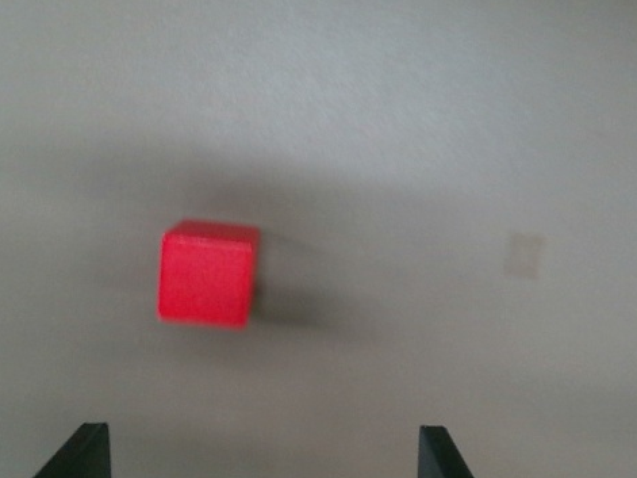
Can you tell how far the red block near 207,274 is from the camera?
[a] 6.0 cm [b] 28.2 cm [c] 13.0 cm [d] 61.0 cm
[b] 28.2 cm
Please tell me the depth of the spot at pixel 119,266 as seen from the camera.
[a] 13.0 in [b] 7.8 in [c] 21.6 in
[a] 13.0 in
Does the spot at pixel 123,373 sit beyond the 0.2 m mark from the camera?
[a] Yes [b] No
[a] Yes
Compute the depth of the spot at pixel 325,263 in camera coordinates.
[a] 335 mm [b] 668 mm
[a] 335 mm
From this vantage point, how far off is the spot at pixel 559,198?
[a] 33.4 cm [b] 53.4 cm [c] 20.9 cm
[a] 33.4 cm
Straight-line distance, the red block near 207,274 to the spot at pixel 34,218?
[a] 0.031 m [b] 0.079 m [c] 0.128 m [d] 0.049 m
[c] 0.128 m
